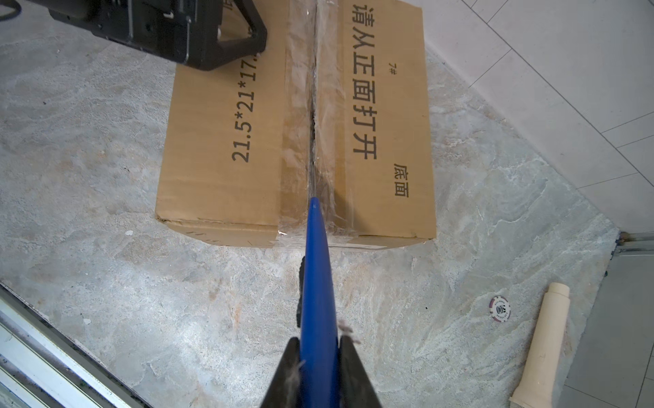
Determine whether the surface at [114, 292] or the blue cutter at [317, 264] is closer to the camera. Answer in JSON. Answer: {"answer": "blue cutter at [317, 264]"}
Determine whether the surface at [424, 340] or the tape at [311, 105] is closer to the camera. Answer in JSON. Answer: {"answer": "tape at [311, 105]"}
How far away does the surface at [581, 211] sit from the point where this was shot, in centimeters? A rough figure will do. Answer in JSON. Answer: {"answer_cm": 47}
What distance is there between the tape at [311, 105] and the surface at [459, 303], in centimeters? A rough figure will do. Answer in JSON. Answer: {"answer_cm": 38}
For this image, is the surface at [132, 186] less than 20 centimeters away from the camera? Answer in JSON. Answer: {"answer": false}
